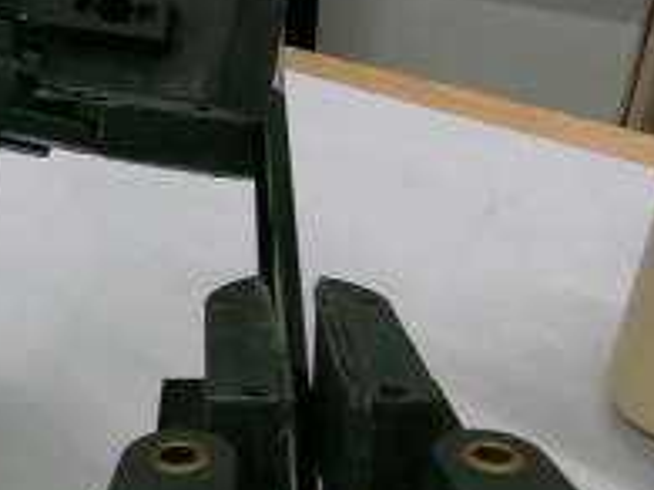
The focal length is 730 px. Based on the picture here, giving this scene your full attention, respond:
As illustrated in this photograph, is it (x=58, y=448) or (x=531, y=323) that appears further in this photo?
(x=531, y=323)

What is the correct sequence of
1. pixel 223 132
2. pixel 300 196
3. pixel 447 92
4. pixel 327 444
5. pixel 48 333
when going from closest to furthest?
pixel 327 444
pixel 223 132
pixel 48 333
pixel 300 196
pixel 447 92

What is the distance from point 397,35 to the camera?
69.50 inches

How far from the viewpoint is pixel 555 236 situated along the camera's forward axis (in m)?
0.36

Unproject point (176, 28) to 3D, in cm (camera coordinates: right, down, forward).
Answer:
(-2.5, -3.6, 12.1)

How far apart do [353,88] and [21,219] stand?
0.859ft

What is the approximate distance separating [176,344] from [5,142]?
0.405ft

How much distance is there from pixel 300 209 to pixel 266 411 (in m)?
0.31

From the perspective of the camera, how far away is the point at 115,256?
34.1 centimetres

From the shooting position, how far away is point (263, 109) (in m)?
0.13

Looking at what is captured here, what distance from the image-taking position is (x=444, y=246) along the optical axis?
0.35 meters

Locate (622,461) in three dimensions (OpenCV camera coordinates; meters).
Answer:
(0.093, 0.069, 0.241)

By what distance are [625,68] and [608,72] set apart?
31 mm

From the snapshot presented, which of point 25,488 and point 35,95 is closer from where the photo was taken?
point 35,95

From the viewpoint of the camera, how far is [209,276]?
327mm

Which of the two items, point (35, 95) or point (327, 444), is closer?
point (327, 444)

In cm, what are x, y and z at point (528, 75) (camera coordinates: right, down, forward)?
(40.8, -34.8, 160.5)

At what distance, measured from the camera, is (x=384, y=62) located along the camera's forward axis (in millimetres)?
1815

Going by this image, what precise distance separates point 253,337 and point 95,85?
5.9cm

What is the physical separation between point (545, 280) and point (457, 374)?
3.06 inches

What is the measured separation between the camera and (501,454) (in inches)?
2.82

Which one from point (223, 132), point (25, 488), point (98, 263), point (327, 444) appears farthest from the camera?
point (98, 263)

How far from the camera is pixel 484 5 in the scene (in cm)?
160.4
